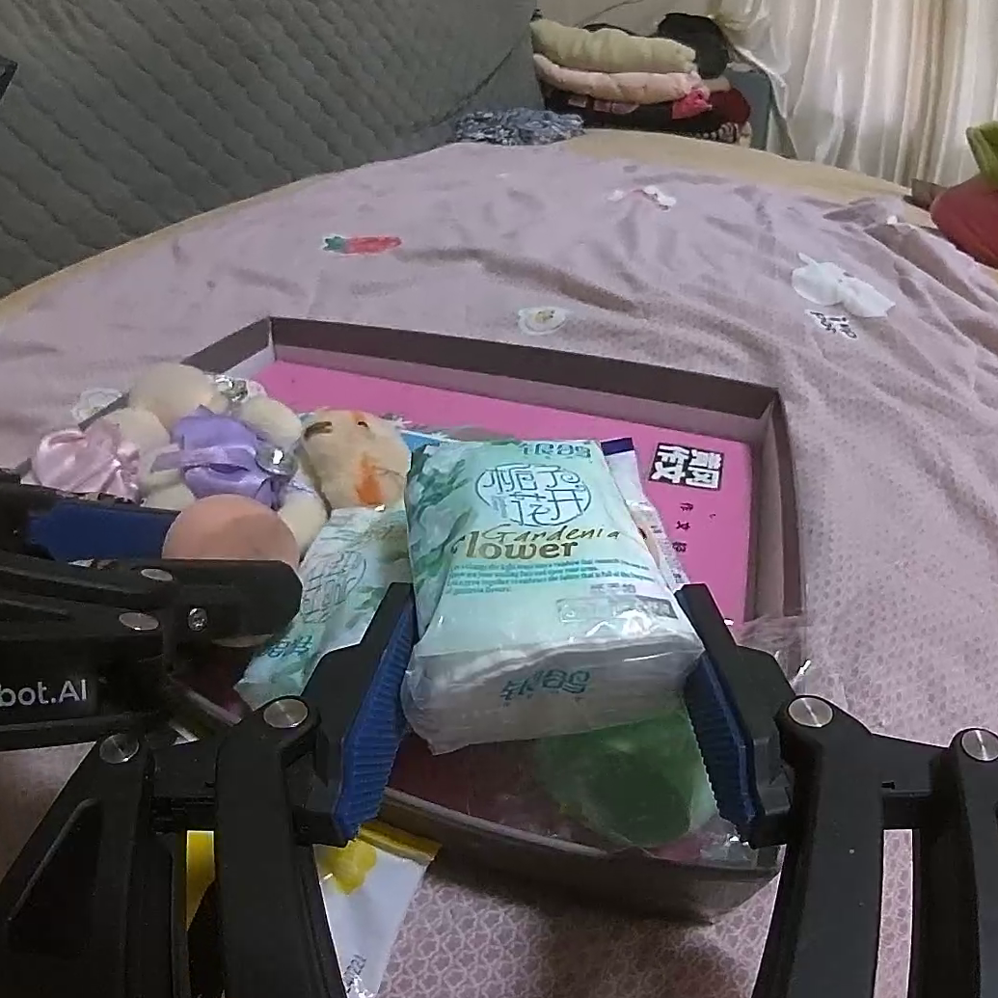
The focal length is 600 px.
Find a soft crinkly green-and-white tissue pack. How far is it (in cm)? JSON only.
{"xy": [552, 624], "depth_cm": 9.4}
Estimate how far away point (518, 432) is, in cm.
28.3
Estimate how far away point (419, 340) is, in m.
0.318
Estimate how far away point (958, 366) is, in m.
0.358
